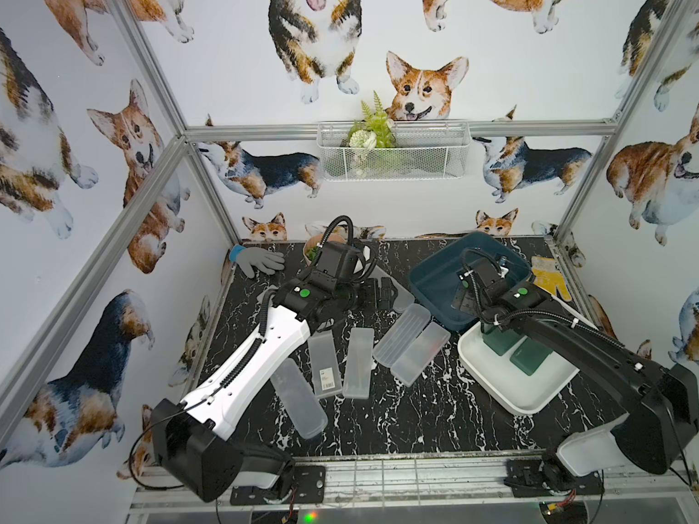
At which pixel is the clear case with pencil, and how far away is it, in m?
(358, 366), 0.927 m
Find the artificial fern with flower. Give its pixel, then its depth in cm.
(370, 140), 83.2 cm
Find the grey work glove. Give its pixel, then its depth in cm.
(250, 258), 118.6 cm
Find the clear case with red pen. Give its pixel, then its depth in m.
(433, 337), 0.971 m
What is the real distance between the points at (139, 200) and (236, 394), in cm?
56.9
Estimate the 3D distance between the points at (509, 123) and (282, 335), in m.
0.856
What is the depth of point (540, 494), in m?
0.733
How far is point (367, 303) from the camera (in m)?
0.677
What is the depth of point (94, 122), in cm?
66.3
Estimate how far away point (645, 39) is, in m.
0.809
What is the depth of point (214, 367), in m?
0.937
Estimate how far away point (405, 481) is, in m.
0.765
